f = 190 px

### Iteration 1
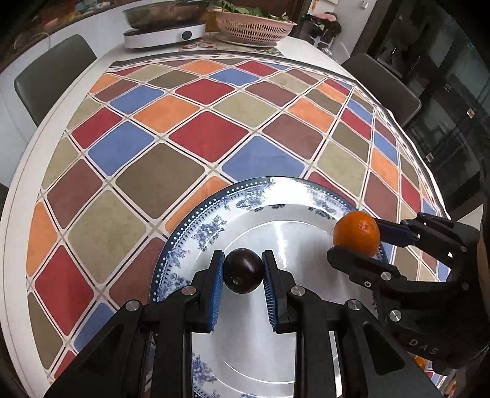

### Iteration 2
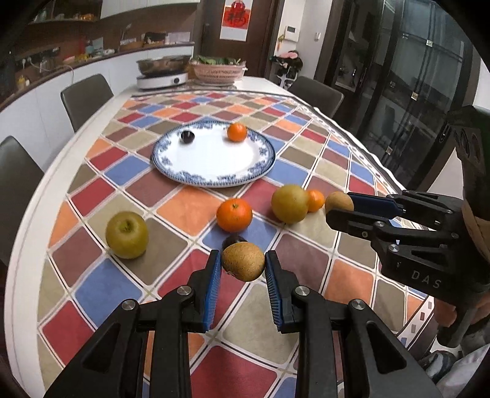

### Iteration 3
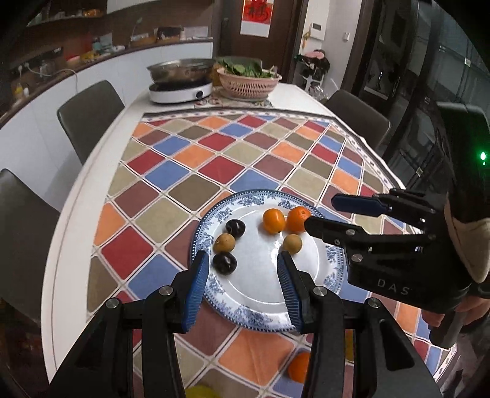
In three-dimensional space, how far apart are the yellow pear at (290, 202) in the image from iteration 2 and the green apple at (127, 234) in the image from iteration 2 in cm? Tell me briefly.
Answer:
17.5 centimeters or so.
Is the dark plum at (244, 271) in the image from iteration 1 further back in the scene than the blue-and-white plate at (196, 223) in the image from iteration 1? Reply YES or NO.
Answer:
NO.
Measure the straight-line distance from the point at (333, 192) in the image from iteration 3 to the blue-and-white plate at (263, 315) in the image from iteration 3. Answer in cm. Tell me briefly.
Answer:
~27.2 centimeters
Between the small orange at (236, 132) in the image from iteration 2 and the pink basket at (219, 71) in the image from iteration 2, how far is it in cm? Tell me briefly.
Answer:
About 51.7 centimeters.
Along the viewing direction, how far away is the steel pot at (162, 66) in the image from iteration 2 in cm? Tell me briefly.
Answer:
About 55.7 centimeters.
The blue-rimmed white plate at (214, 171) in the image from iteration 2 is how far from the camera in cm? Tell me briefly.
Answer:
Around 28.5 centimeters.
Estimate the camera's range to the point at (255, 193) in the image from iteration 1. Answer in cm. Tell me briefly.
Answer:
About 15.7 centimeters from the camera.
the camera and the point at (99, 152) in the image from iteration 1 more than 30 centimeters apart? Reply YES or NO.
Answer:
NO.
